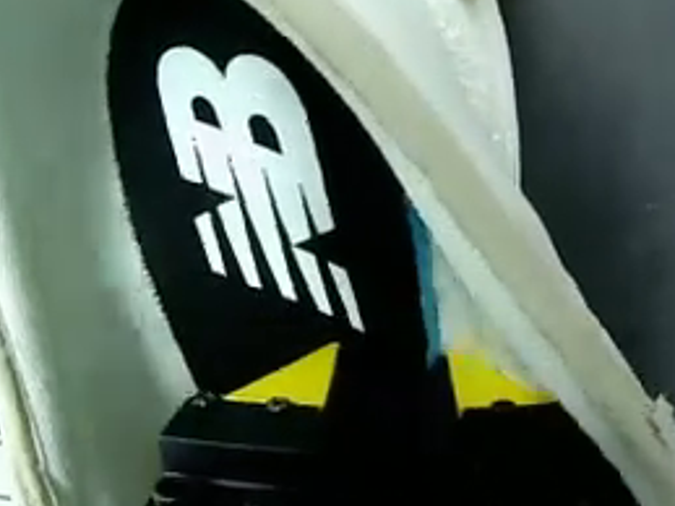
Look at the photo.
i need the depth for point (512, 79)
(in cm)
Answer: 11 cm
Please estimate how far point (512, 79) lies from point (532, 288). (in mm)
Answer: 60 mm
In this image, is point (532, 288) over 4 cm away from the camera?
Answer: yes
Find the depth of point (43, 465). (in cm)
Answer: 9 cm
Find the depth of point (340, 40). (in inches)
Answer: 2 in
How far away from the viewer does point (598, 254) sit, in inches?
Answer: 5 in
